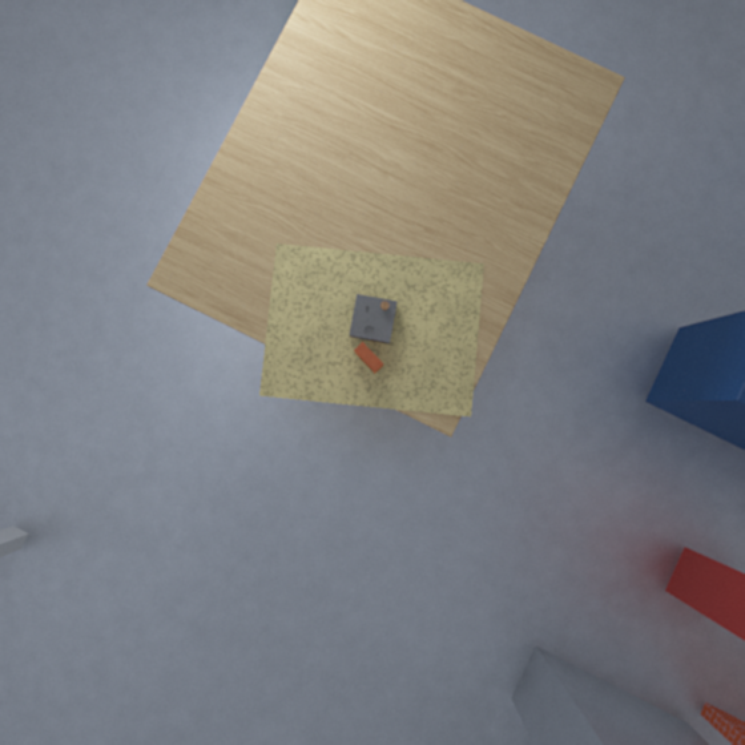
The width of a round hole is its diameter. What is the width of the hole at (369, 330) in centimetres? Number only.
2.3
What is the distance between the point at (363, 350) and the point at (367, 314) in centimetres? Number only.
9.4
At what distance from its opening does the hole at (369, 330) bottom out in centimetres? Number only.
0.5
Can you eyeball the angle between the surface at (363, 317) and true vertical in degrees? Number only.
88
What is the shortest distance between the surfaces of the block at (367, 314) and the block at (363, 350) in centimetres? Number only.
1.3
